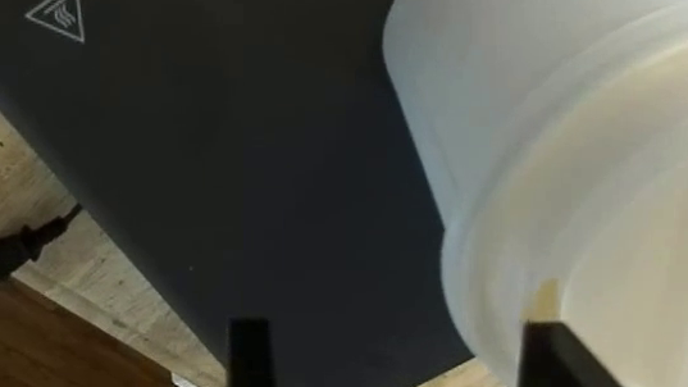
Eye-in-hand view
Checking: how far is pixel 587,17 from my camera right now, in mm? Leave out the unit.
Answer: 182
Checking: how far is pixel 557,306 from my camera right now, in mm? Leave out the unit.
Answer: 167
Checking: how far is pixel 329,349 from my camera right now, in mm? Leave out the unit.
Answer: 326
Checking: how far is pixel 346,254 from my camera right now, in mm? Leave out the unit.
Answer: 304
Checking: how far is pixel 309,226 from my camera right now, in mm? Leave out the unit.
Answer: 294
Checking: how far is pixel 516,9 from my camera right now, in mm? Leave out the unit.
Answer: 201
